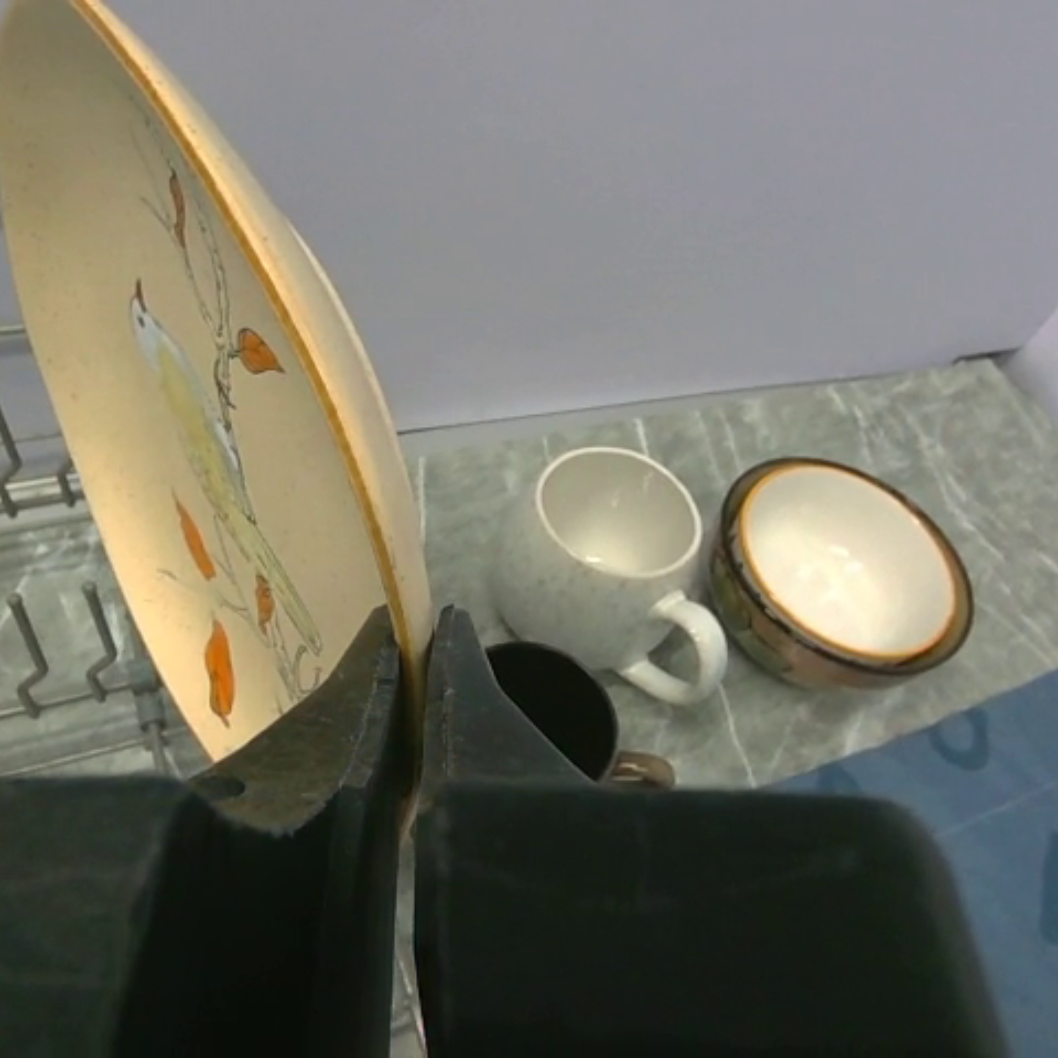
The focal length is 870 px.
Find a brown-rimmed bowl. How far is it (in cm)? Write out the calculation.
Position in the image: (838, 569)
Endpoints: (710, 573), (966, 573)
Size in the image = 966 - 710 = 256 px
Physical size ≈ 13.2 cm
Distance from the camera = focal length × physical size / size in the image = 870 × 13.2 / 256 = 44.9 cm
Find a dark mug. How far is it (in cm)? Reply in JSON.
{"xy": [563, 702], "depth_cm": 34.8}
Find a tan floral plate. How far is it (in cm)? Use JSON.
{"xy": [203, 419], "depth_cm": 21.1}
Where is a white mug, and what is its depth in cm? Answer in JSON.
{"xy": [611, 541], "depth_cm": 43.6}
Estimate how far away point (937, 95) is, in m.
0.454
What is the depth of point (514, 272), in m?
0.460
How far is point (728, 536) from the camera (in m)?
0.425
